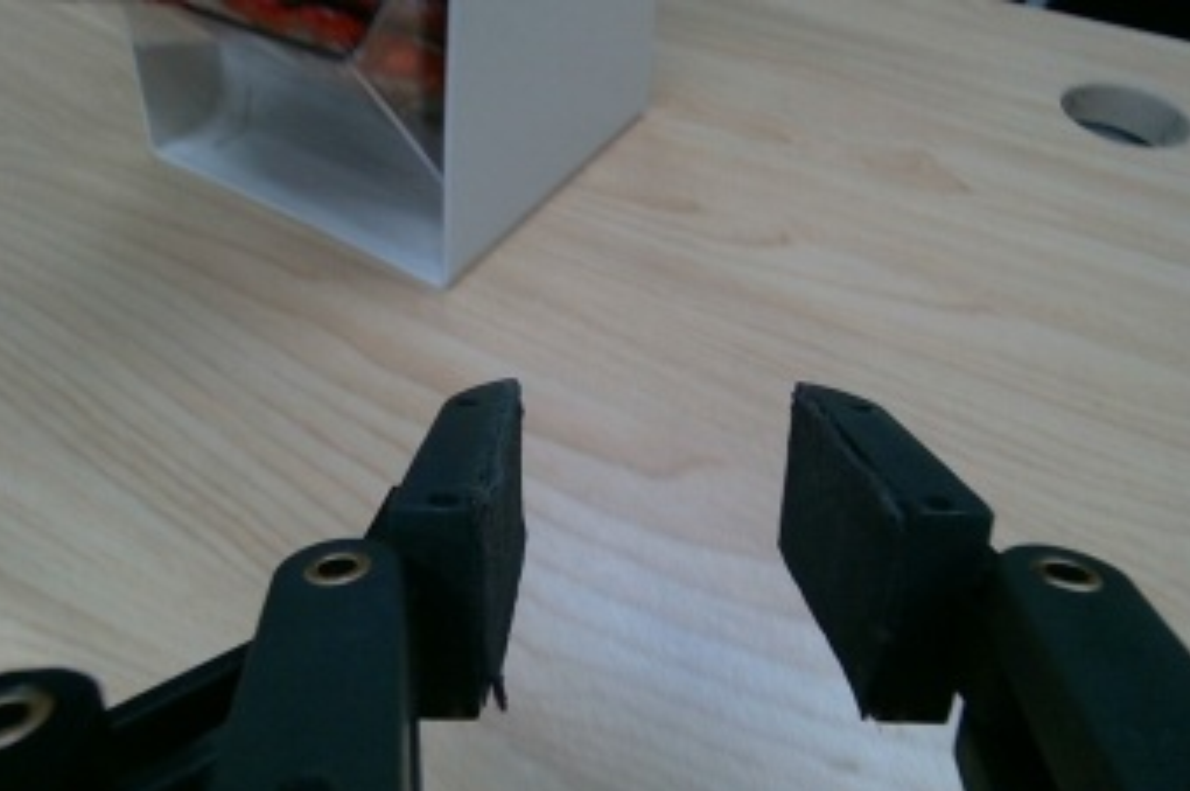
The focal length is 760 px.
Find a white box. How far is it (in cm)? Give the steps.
Pixel: (271, 120)
Endpoints: (152, 143), (607, 143)
Apparent span = 607 - 152 = 455 px
True span ~ 16.7 cm
Distance from the camera = focal length * true span / apparent span = 760 * 16.7 / 455 = 27.9 cm
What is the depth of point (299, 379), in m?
0.211
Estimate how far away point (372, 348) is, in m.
0.219
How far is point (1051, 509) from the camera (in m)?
0.188
